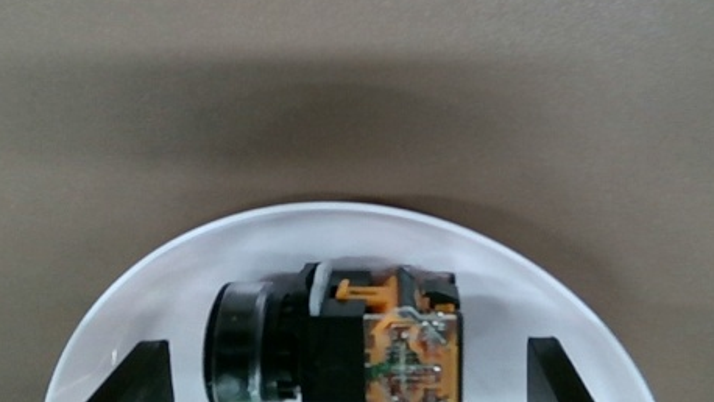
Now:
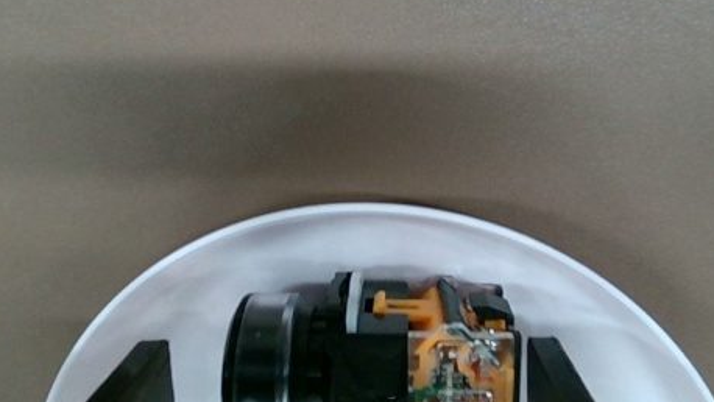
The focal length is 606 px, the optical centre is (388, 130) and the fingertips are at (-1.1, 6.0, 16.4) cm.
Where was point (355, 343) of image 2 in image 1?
[318, 325]
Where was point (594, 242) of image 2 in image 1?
[538, 234]
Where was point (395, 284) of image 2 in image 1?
[359, 273]
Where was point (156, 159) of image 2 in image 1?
[145, 158]
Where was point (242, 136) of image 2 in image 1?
[223, 141]
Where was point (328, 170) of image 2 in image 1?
[301, 172]
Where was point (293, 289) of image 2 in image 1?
[269, 278]
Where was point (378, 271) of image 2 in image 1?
[344, 262]
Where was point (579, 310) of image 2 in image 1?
[521, 296]
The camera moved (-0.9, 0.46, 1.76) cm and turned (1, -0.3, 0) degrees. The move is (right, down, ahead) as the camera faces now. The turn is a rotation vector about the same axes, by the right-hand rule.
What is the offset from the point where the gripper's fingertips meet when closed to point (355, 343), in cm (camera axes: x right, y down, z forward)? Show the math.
In image 1: (318, 325)
Lens distortion: small
With the camera's turn undone = (318, 325) rotated by (-1, 0.3, 0) degrees = (321, 337)
Parallax in x = 321 - 355 = -34 px
Pixels from centre = 321 - 388 = -67 px
Depth = (focal length * move right - pixels from centre * move ahead) / parallax = (606 * (-0.9) - (-67) * 1.76) / (-34) = (-545.4 - (-117.92)) / (-34) = -427.48 / (-34) = 12.6 cm
Right of the camera = (x - centre x) * depth / focal length = (355 - 388) * 12.6 / 606 = -0.7 cm
Down from the camera = (y - centre y) * depth / focal length = (343 - 130) * 12.6 / 606 = 4.4 cm
Offset = (right, down, depth) - fingertips = (-0.7, 4.4, 12.6) - (-1.1, 6.0, 16.4) = (0.4, -1.6, -3.8) cm
Would closing now pinch that exact spot? no
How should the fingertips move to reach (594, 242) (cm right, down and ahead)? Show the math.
In image 1: (538, 234)
Lens distortion: small
With the camera's turn undone = (538, 234) rotated by (-1, 0.3, 0) degrees = (542, 245)
Parallax in x = 542 - 594 = -52 px
Pixels from centre = 542 - 388 = 154 px
Depth = (focal length * move right - pixels from centre * move ahead) / parallax = (606 * (-0.9) - 154 * 1.76) / (-52) = (-545.4 - 271.04) / (-52) = -816.44 / (-52) = 15.7 cm
Right of the camera = (x - centre x) * depth / focal length = (594 - 388) * 15.7 / 606 = 5.3 cm
Down from the camera = (y - centre y) * depth / focal length = (242 - 130) * 15.7 / 606 = 2.9 cm
Offset = (right, down, depth) - fingertips = (5.3, 2.9, 15.7) - (-1.1, 6.0, 16.4) = (6.4, -3.1, -0.7) cm
Would closing now pinch that exact spot? no
